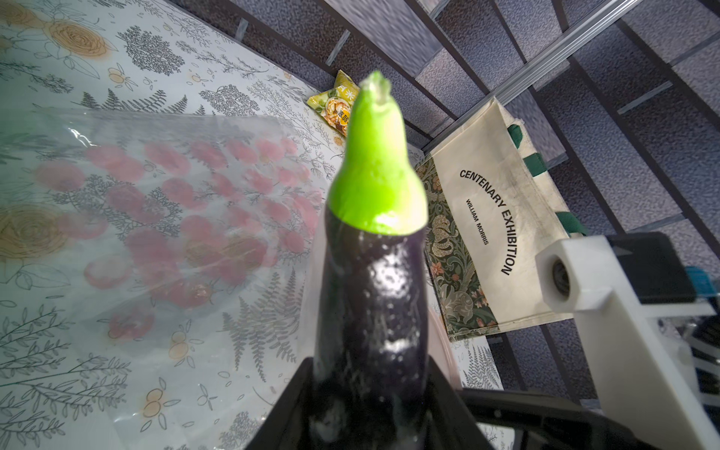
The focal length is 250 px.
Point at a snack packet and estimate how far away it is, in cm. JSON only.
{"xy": [333, 102], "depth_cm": 44.4}
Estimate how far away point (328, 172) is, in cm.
41.6
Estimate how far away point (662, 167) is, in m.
0.438
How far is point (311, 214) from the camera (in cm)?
35.4
